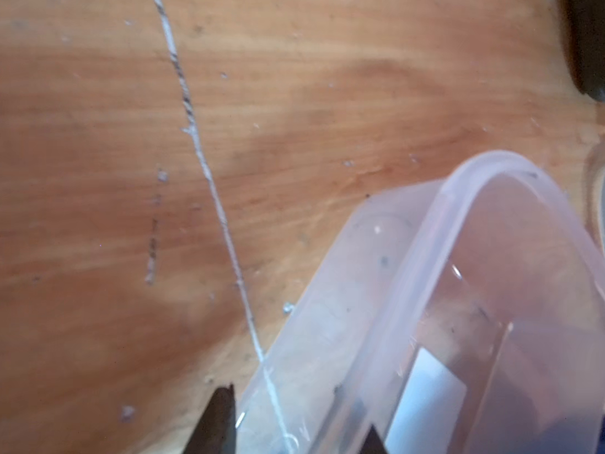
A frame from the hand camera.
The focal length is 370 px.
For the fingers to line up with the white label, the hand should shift 6.6cm right.
